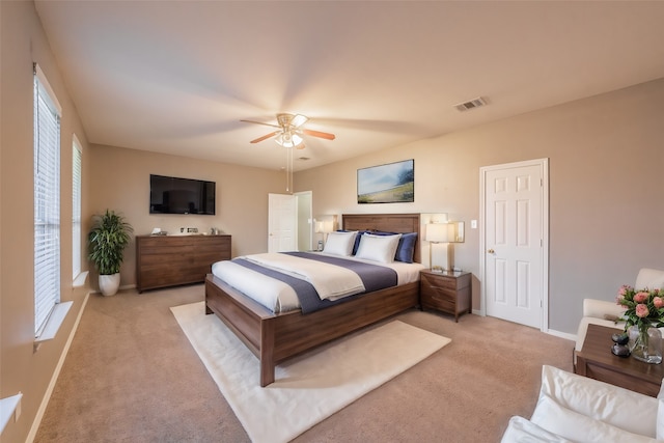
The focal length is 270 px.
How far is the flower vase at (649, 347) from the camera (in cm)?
158.6
